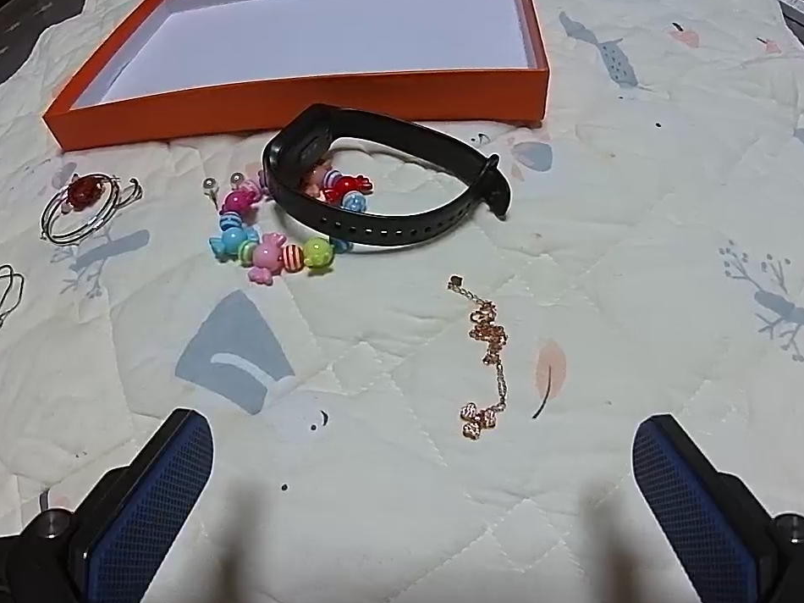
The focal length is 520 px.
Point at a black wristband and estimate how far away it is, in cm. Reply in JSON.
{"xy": [301, 145], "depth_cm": 20.9}
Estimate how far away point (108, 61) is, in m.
0.312
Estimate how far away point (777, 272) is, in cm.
18.8
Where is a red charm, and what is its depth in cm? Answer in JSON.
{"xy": [80, 195], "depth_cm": 24.0}
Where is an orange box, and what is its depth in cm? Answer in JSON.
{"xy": [236, 50], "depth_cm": 32.0}
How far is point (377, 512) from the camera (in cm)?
14.2
